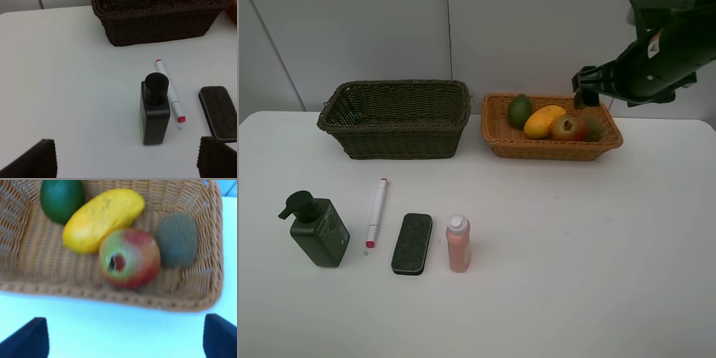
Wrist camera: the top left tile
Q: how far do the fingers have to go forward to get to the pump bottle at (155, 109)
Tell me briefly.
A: 5.3in from the fingertips.
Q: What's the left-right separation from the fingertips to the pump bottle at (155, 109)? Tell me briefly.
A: 2.0in to the right, approximately.
